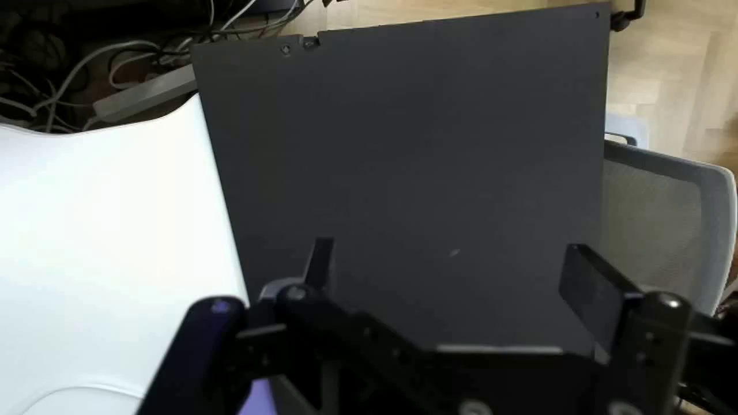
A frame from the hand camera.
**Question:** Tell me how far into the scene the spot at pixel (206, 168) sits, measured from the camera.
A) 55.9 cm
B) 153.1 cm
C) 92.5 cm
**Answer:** A

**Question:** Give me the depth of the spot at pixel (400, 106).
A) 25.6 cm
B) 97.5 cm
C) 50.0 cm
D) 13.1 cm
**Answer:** C

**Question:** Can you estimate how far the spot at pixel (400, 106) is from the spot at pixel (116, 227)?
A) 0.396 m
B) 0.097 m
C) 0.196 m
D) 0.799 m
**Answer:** A

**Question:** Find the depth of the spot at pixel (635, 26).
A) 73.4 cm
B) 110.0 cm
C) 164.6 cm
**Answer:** C

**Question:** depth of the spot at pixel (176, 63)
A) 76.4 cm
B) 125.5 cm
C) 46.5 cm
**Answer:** B

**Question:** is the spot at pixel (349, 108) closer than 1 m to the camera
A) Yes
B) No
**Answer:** A

